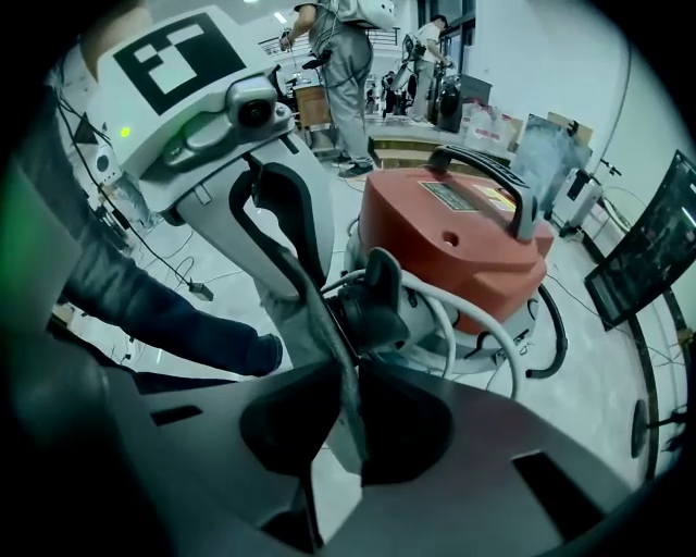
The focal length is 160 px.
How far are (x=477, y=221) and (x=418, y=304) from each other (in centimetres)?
8.9

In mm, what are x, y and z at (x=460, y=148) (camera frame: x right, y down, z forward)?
(121, -147, 132)

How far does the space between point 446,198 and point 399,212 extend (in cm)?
6.1

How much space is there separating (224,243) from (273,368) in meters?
0.439

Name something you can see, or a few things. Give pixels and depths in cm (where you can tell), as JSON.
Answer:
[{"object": "white hose", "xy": [475, 310]}, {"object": "red vacuum cleaner", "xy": [462, 245], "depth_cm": 9.8}, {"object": "grey dust bag", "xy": [325, 325]}]

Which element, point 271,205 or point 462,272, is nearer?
point 462,272

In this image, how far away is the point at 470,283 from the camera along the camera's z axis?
3.93 inches

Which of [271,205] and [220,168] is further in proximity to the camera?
[271,205]

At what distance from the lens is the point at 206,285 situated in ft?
2.284

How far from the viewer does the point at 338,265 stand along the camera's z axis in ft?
2.286

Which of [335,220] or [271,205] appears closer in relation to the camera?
[271,205]

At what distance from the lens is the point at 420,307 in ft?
0.378

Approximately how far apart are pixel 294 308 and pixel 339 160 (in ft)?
5.362

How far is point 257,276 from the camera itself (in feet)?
0.309

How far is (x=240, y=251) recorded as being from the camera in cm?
8.4

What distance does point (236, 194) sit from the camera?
81 millimetres

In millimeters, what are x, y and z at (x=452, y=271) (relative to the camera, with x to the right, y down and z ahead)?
(68, -6, 99)

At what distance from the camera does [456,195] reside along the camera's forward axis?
5.46 inches
